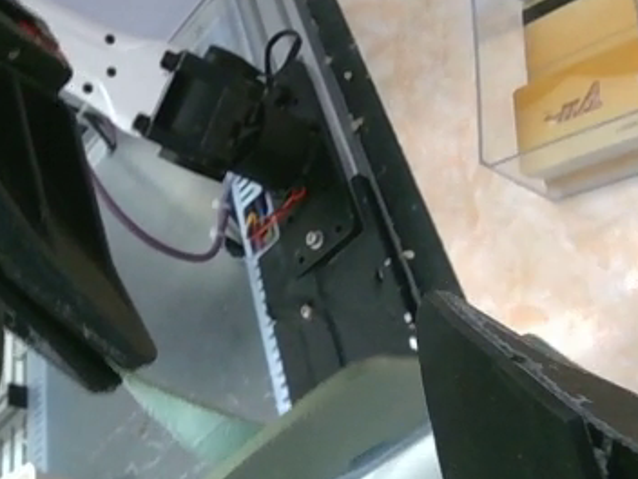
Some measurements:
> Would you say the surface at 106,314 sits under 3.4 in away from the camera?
No
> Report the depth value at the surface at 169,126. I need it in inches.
About 20.7 in.
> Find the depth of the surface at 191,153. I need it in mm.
Somewhere near 536 mm.
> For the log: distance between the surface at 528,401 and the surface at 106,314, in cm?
Approximately 11.0 cm.
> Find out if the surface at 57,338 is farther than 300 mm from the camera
No
